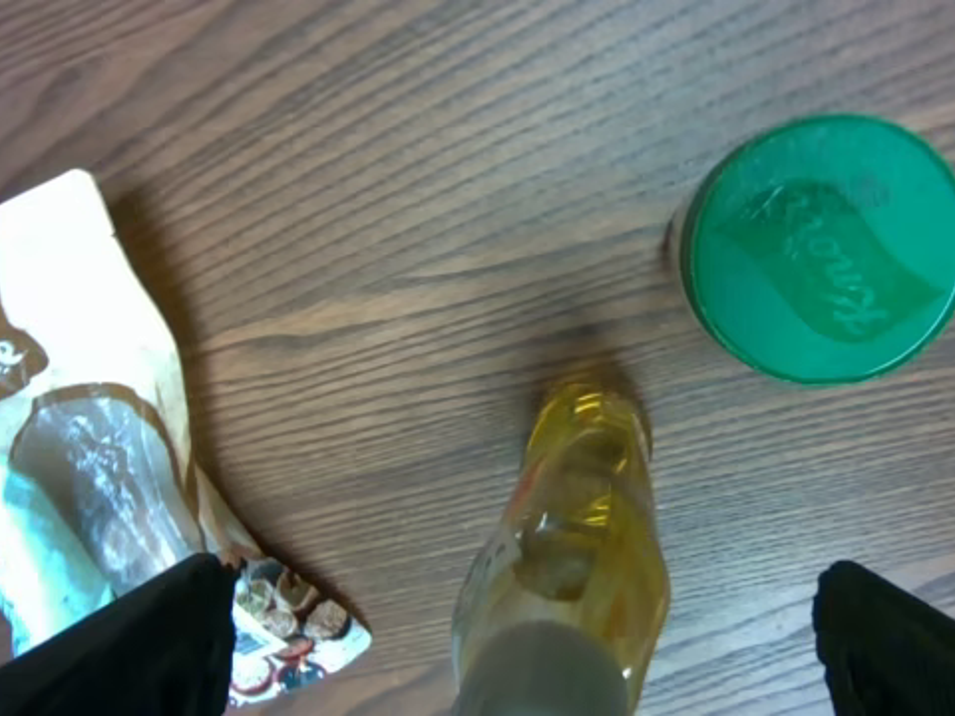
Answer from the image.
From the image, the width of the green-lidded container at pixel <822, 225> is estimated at 64 millimetres.
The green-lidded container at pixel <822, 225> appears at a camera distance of 153 millimetres.
